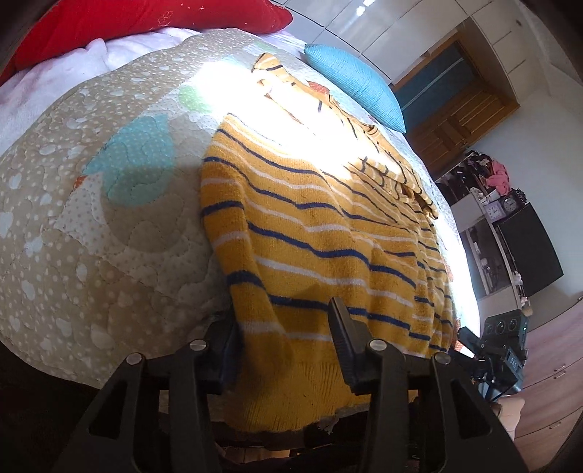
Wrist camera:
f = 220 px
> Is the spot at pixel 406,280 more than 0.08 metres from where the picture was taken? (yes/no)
Yes
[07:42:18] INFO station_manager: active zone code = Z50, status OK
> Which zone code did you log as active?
The active zone code is Z50.
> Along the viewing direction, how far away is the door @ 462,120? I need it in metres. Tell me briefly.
Its depth is about 1.916 metres.
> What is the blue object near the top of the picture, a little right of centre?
It is a blue cushion.
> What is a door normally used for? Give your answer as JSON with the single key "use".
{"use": "closing off or giving access to a room or space"}
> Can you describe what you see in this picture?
A mustard-yellow sweater with dark and pale stripes is spread out on a bed with patterned bedding, with my black gripper fingers in front of it.
